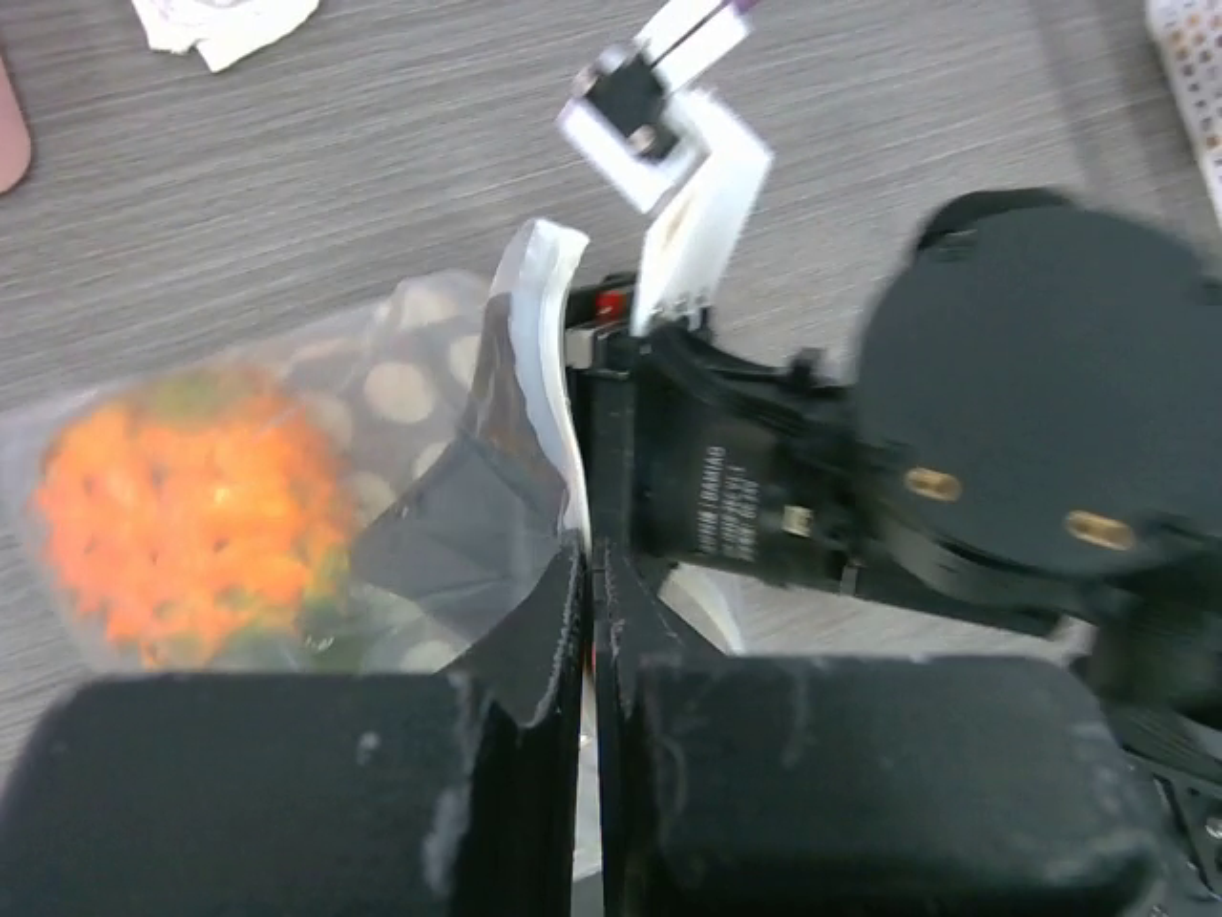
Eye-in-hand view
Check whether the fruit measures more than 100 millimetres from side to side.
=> yes
